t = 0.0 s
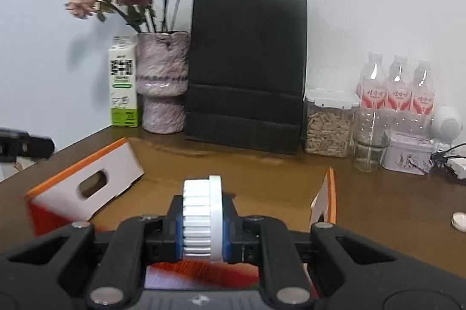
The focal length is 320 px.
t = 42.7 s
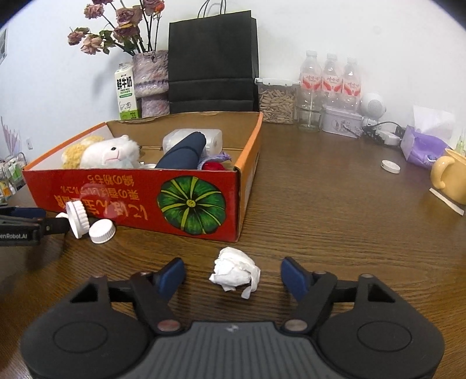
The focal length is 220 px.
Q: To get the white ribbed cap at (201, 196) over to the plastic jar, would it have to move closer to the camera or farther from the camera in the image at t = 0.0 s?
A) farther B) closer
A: A
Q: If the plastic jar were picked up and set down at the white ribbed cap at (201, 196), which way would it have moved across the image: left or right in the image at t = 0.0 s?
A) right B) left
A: B
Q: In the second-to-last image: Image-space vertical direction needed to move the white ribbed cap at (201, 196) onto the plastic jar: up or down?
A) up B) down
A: A
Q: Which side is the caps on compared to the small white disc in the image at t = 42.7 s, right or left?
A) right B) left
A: B
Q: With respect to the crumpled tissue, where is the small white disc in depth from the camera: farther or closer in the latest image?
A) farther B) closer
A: A
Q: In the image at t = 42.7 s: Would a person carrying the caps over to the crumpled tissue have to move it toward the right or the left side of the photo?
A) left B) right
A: B
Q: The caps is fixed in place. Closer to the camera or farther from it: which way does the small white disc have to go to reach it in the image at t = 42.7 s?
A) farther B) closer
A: B
